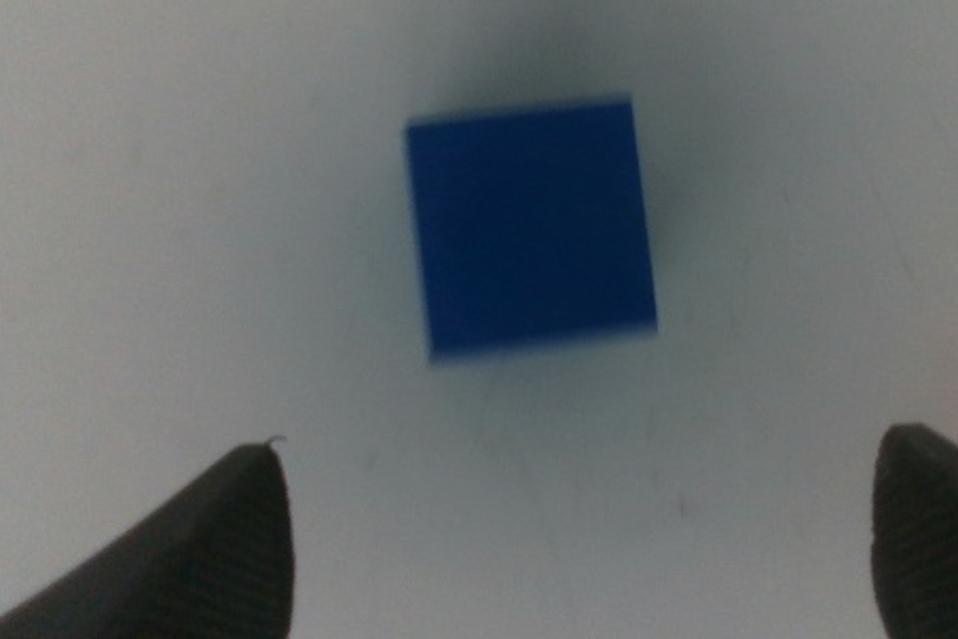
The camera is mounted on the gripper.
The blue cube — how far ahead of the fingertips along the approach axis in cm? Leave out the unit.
9.0
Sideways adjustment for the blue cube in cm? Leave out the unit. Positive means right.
-0.9
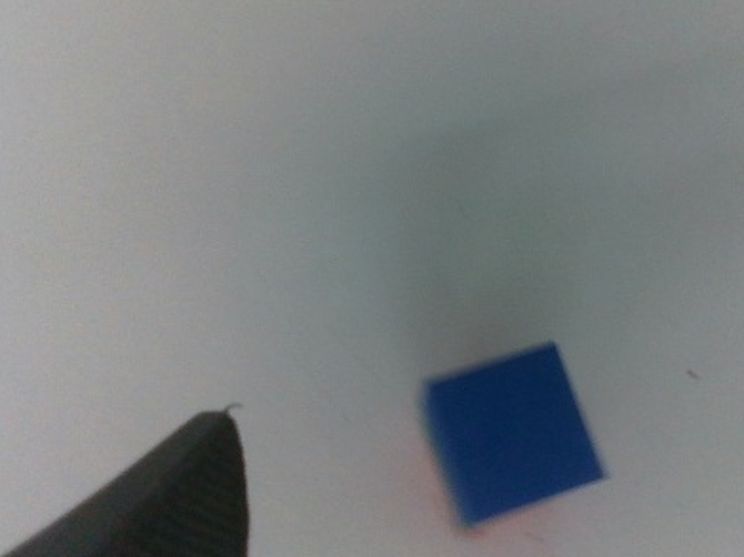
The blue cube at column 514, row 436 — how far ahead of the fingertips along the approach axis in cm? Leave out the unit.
15.1
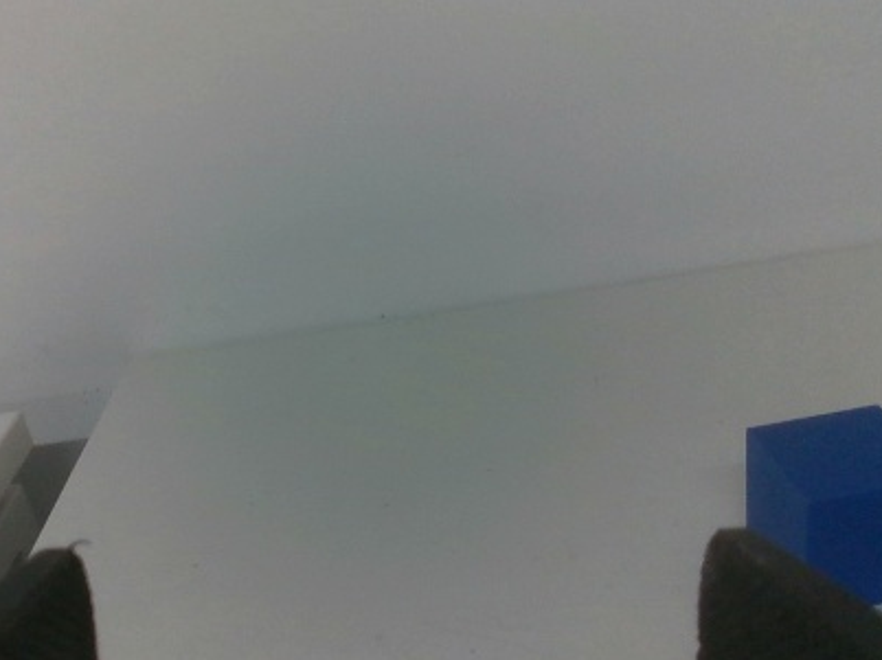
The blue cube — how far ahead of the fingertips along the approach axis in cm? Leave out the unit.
19.0
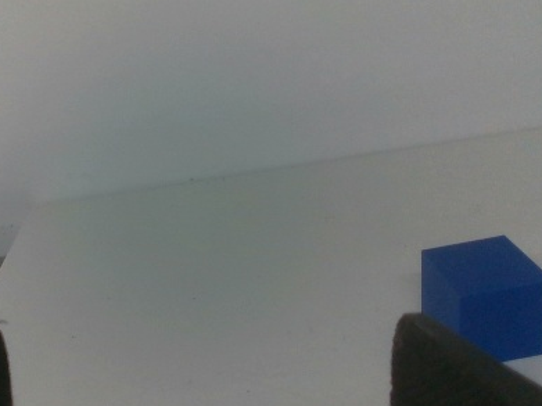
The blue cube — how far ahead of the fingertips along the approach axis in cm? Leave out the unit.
19.0
